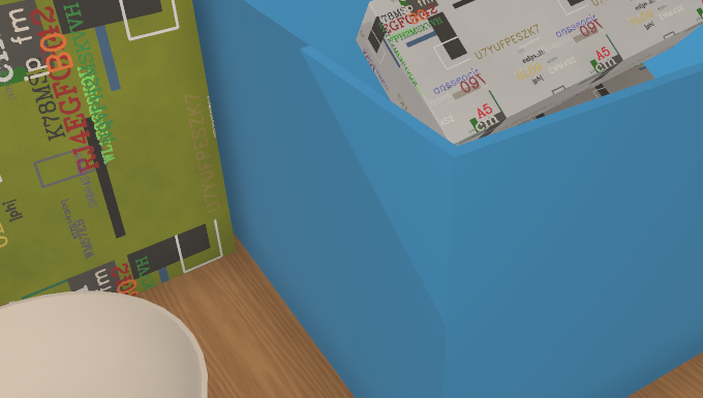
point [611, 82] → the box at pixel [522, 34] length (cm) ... 10.1
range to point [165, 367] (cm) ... 42.2
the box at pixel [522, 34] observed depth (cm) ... 36.4
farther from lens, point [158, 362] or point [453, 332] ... point [158, 362]
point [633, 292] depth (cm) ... 36.3
